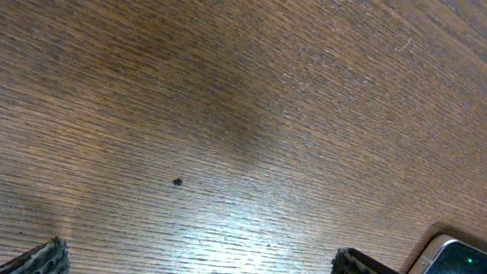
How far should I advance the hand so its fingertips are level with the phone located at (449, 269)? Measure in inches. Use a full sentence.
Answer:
The axial distance from the jaws to the phone located at (449, 269) is 2.0 inches.
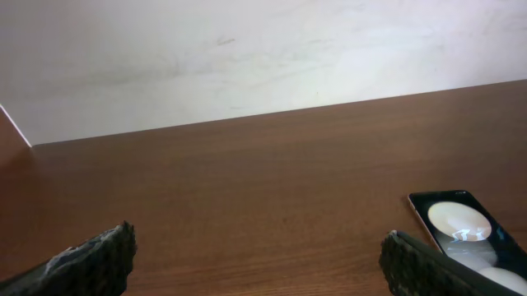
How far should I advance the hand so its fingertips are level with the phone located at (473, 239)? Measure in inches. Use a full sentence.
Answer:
The axial distance from the jaws to the phone located at (473, 239) is 5.1 inches.
